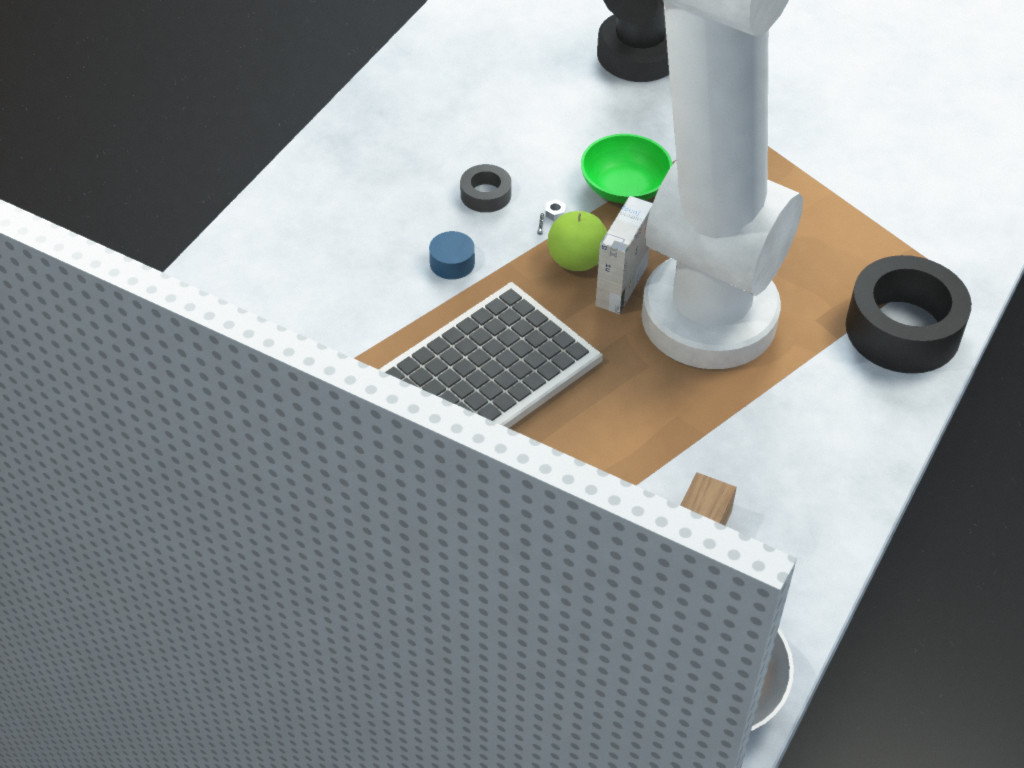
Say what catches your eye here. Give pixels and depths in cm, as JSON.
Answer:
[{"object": "bowl", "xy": [625, 167], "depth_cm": 174.0}]

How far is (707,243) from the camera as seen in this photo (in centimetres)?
146.0

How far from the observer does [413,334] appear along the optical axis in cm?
158.9

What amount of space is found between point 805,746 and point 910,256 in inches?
27.18

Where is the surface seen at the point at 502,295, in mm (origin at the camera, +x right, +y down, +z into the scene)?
(-9, -88, 1600)

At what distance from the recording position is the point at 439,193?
1717 millimetres

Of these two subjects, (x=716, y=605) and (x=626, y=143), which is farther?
(x=626, y=143)

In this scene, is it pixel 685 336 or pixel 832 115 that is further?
pixel 832 115

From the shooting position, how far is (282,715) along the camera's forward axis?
1177mm

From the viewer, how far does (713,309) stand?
1.535 m

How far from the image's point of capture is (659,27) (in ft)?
5.928

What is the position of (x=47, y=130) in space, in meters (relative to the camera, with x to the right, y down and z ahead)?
(-0.773, -0.422, 2.687)

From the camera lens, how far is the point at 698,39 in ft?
3.949

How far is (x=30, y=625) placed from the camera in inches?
52.11

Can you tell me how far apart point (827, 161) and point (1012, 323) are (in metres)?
0.809

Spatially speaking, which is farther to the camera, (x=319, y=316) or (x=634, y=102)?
(x=634, y=102)

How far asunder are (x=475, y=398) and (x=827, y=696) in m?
0.770

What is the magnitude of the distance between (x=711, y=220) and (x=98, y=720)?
2.273ft
